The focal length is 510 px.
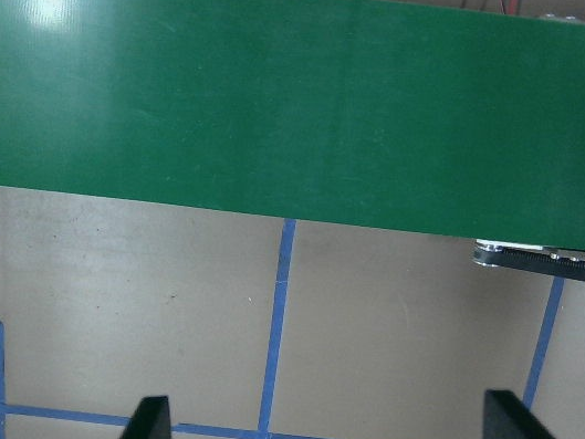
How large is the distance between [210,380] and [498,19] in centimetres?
37.1

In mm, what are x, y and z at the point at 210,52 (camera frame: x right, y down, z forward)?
(-53, -109, 331)

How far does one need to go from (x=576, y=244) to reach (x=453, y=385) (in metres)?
0.179

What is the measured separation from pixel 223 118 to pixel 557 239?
0.808 feet

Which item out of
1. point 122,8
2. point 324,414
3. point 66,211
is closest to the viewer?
point 122,8

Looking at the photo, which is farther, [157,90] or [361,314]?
[361,314]

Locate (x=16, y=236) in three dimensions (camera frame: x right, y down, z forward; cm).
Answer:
(-23.5, 1.4, 43.3)

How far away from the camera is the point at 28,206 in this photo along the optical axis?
0.426 m

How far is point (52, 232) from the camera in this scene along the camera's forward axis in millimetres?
433

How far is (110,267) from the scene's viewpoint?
440 millimetres

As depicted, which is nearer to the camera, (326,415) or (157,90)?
(157,90)

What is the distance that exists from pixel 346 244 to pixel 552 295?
0.186 meters

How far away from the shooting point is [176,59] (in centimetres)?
33.2

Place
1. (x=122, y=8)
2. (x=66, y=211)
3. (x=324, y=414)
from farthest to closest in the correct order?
(x=324, y=414) > (x=66, y=211) > (x=122, y=8)

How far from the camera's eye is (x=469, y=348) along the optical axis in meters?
0.459

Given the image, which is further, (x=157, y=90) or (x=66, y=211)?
(x=66, y=211)

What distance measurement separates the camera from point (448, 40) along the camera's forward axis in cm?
32.7

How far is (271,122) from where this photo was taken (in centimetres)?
34.1

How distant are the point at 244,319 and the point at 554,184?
269 mm

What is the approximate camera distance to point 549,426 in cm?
47.8

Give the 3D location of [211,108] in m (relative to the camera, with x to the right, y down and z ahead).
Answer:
(-0.054, -0.074, 0.339)

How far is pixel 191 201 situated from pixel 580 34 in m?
0.277

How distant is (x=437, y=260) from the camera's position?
0.440 m
